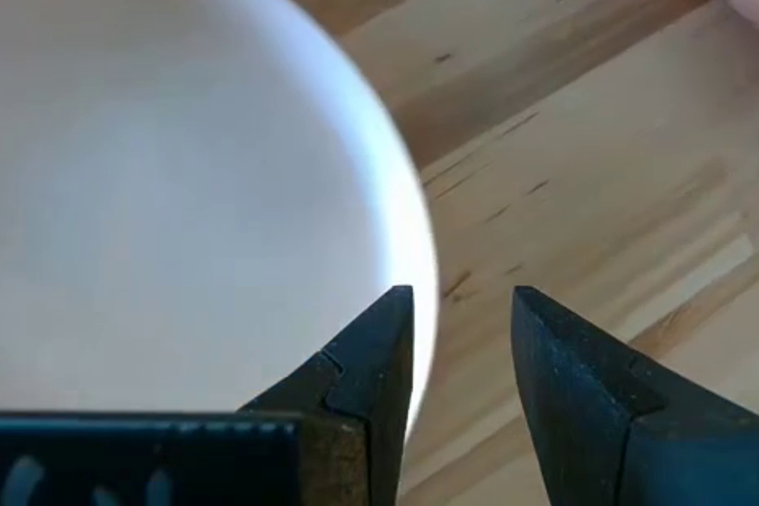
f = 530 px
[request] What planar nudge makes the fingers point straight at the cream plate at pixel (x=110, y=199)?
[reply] 9.2 centimetres to the left and 1.3 centimetres up
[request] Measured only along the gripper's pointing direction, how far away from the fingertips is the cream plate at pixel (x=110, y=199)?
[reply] 3.5 centimetres
